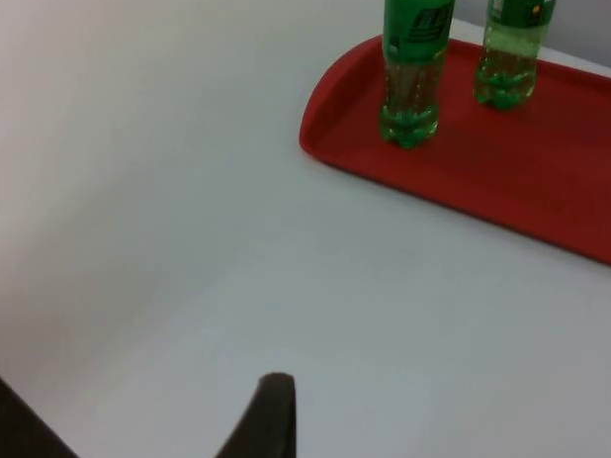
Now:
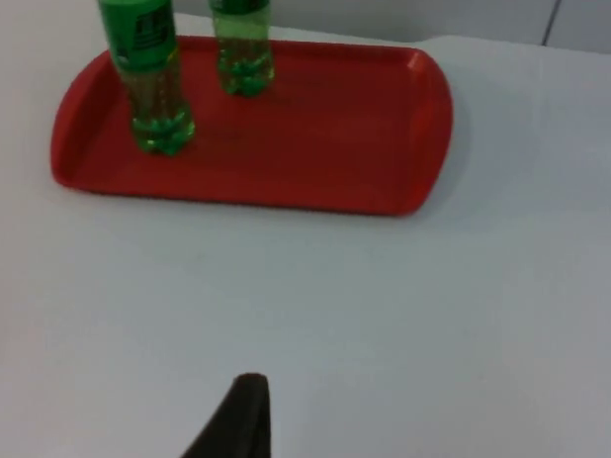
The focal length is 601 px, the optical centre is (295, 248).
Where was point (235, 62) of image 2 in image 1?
[495, 73]
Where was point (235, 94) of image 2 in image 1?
[485, 104]
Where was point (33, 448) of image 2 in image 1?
[222, 363]
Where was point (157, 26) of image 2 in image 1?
[435, 23]
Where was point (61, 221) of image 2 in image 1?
[294, 181]
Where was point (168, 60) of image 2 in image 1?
[435, 57]
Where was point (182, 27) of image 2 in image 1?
[453, 31]
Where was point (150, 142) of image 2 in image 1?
[391, 132]
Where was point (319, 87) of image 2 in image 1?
[577, 116]
